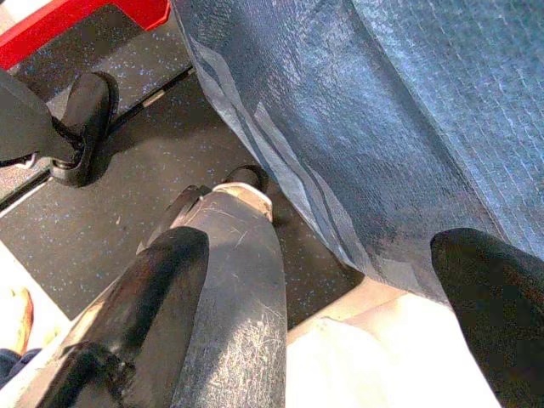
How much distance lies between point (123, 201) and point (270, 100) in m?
0.483

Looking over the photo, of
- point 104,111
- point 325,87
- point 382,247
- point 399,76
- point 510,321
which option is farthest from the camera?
point 104,111

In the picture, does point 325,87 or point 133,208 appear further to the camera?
point 133,208

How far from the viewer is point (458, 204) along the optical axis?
0.129 meters

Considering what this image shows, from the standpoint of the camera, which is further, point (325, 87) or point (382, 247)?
point (382, 247)

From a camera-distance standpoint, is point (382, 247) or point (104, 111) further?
point (104, 111)

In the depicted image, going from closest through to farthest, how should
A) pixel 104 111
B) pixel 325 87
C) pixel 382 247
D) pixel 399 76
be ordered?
1. pixel 399 76
2. pixel 325 87
3. pixel 382 247
4. pixel 104 111

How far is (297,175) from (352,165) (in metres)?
0.136

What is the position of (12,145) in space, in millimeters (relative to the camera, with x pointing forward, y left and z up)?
(350, 265, 57)

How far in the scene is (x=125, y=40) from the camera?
0.554 metres

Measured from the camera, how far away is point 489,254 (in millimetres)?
77

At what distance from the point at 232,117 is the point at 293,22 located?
201mm

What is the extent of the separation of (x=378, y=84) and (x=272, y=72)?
0.073 m

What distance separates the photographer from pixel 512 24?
0.080m

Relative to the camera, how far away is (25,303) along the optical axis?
704 mm

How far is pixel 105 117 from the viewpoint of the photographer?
567 millimetres

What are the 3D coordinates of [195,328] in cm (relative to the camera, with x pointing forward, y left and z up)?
(10.0, 2.2, -3.7)

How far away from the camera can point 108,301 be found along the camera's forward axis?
63mm

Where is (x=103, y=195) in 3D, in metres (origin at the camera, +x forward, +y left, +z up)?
(0.601, 0.296, 0.011)

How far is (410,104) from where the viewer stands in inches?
4.58

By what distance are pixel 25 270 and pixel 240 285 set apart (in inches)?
26.04

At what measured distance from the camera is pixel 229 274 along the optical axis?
0.133m

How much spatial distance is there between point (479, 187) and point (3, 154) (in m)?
0.411
